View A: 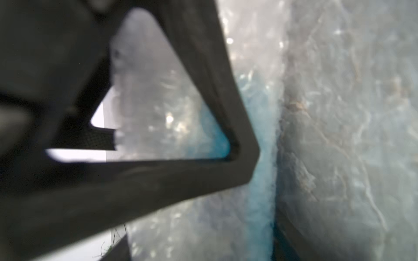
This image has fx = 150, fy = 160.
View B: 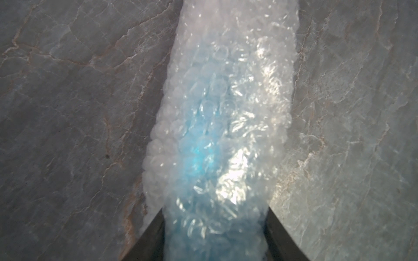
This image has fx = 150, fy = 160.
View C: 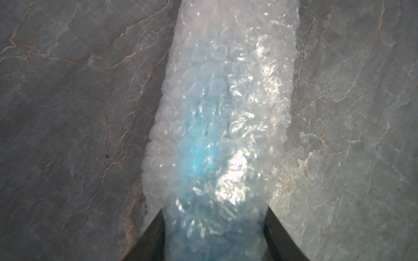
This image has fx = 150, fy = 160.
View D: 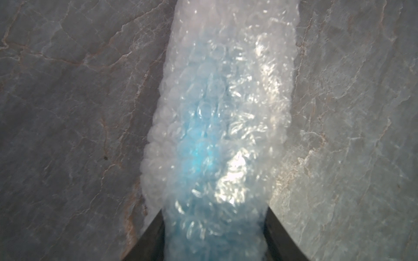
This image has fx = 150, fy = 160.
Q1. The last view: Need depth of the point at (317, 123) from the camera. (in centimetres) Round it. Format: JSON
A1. {"answer_cm": 14}

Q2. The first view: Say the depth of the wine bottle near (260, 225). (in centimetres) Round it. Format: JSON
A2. {"answer_cm": 7}

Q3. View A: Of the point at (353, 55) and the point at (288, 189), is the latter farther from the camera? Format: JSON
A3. {"answer": true}

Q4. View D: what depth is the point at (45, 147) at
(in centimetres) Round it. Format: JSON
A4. {"answer_cm": 12}

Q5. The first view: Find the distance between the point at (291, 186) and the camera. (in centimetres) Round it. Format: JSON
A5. {"answer_cm": 8}

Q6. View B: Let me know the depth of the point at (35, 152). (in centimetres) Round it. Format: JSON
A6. {"answer_cm": 12}

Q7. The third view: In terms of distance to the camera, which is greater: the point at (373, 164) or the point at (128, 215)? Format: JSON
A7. {"answer": "point at (373, 164)"}

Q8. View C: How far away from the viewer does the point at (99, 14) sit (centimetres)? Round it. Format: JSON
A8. {"answer_cm": 14}

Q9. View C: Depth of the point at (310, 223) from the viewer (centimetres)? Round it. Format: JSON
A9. {"answer_cm": 13}

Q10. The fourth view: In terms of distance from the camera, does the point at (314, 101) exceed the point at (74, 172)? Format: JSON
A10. {"answer": true}

